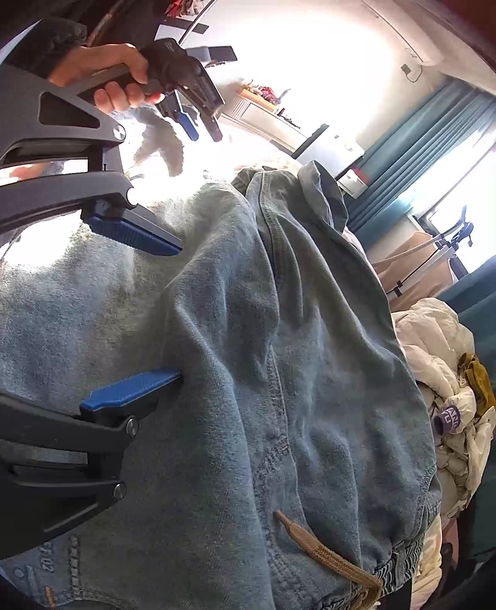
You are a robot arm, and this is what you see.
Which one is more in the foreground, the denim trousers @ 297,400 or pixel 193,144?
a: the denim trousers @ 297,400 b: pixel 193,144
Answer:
a
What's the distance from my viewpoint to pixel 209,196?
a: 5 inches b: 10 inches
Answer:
b
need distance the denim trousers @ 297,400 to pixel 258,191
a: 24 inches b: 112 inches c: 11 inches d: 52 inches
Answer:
c
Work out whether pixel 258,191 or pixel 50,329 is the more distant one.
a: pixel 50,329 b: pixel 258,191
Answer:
b
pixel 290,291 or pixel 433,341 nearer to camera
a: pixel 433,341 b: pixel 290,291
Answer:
b
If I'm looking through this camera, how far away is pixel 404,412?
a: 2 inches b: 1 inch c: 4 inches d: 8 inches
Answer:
d
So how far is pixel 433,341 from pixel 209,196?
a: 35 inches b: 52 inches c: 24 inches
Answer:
a
